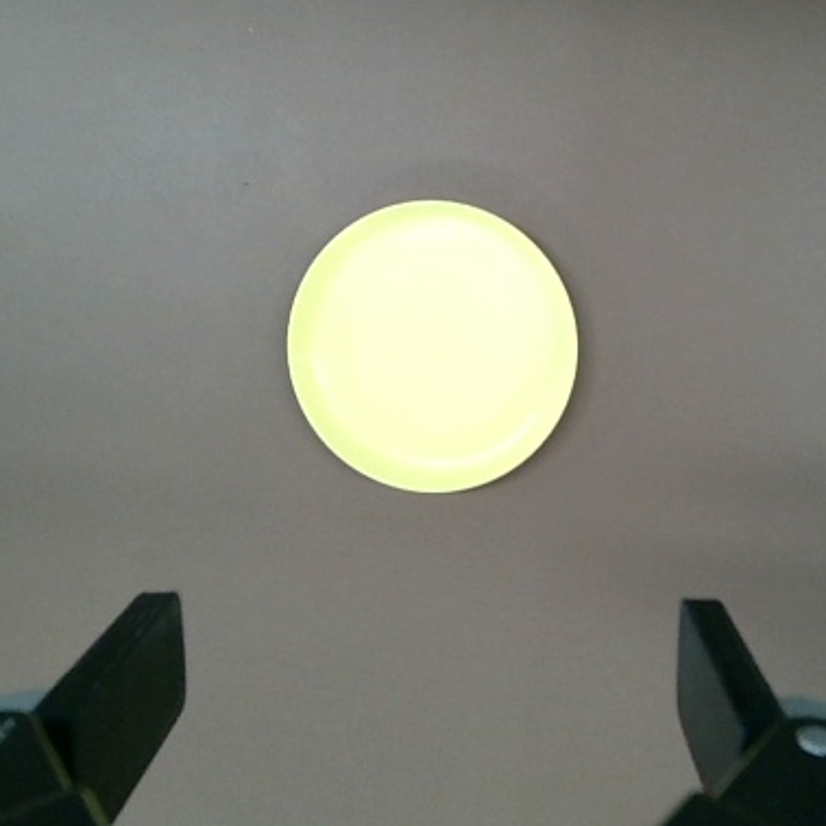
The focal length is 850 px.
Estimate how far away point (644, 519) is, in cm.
54.6
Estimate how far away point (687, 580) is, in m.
0.545
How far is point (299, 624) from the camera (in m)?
0.568
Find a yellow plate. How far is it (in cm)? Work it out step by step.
Pixel: (432, 347)
Edge pixels: (286, 346), (578, 346)
Apparent size = 578 - 286 = 292 px
True size ≈ 18.9 cm
Distance = focal length × true size / apparent size = 850 × 18.9 / 292 = 55.0 cm
